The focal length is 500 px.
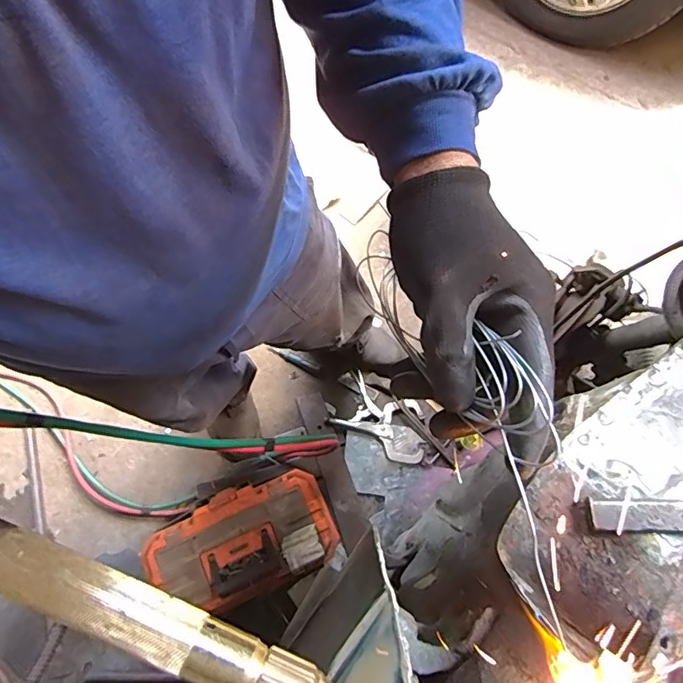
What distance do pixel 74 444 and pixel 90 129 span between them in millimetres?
1298

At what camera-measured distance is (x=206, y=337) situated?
17.04 inches

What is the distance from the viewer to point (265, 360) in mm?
1395

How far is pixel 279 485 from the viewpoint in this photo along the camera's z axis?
3.572 ft

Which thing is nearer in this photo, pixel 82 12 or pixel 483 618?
pixel 82 12

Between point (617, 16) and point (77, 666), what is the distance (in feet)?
7.73

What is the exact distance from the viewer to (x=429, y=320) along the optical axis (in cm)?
26.4

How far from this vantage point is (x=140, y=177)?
0.786 ft

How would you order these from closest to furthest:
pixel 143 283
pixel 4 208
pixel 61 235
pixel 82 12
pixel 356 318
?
1. pixel 82 12
2. pixel 4 208
3. pixel 61 235
4. pixel 143 283
5. pixel 356 318

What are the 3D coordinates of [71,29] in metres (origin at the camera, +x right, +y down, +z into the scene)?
(-0.096, -0.111, 0.178)

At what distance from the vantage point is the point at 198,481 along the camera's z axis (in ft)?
4.13

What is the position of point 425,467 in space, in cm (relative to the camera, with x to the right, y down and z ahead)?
(21.8, 32.7, 130.6)

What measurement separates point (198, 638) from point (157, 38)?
0.821 feet

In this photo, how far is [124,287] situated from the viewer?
296mm

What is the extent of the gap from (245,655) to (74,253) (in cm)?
21.4

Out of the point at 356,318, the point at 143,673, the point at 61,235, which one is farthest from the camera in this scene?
the point at 143,673

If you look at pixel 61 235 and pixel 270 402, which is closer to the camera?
pixel 61 235

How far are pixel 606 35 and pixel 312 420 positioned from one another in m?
1.60

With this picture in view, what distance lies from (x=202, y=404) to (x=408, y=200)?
0.64 m

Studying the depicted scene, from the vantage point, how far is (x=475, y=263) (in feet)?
0.86

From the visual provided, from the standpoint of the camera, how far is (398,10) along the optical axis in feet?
0.91

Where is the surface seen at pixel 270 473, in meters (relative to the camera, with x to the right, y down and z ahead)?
(-0.180, 0.333, 1.269)

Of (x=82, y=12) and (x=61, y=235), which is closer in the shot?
(x=82, y=12)
